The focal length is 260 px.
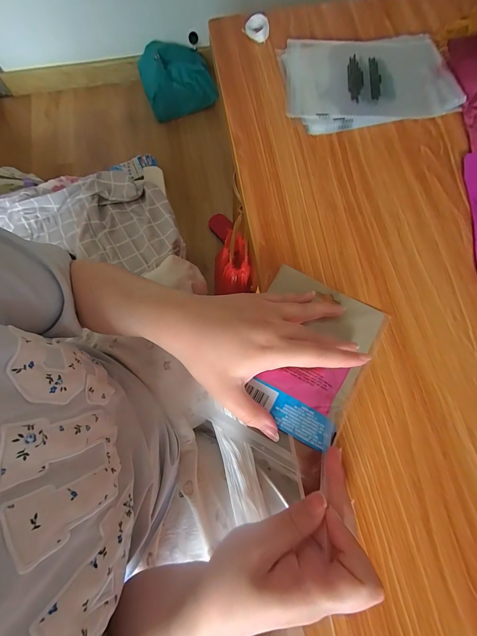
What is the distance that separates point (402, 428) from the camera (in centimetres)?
24.2

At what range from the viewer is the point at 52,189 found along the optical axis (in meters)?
0.661

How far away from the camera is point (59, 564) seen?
18.2cm

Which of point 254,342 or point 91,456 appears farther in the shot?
point 91,456

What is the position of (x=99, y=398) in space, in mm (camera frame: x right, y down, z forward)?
(-156, 90, 286)

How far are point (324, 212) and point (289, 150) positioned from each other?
9.3 cm

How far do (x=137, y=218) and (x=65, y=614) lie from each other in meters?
0.700

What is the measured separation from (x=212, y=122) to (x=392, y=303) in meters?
1.513

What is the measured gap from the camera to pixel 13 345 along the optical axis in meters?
0.203

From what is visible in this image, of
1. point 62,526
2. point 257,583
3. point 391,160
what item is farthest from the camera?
point 391,160

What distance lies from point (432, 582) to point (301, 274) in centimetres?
28.4

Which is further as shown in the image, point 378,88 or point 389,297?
point 378,88

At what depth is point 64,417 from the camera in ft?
0.766

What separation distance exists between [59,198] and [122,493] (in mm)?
701

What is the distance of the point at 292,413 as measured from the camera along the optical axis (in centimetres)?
23.1

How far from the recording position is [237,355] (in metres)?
0.211

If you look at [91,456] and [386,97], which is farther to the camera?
[386,97]

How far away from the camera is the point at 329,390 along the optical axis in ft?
0.798

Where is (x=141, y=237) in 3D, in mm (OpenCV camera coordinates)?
(-249, -203, 666)

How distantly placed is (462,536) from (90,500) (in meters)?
0.320

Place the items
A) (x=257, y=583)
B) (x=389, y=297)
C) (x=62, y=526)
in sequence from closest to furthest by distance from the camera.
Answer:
1. (x=257, y=583)
2. (x=62, y=526)
3. (x=389, y=297)

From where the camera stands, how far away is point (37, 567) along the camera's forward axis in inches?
6.63

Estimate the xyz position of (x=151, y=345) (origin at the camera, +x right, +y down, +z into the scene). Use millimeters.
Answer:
(-148, 48, 437)
